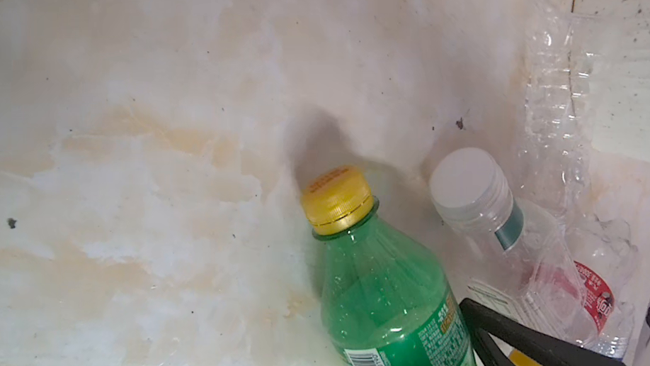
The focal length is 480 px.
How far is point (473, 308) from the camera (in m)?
0.24
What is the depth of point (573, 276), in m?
0.33
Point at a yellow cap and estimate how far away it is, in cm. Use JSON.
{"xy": [339, 201], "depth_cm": 19.5}
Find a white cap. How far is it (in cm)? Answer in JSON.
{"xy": [471, 192], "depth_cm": 24.9}
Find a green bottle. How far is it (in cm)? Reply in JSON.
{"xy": [391, 311], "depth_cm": 19.9}
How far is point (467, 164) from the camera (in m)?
0.26
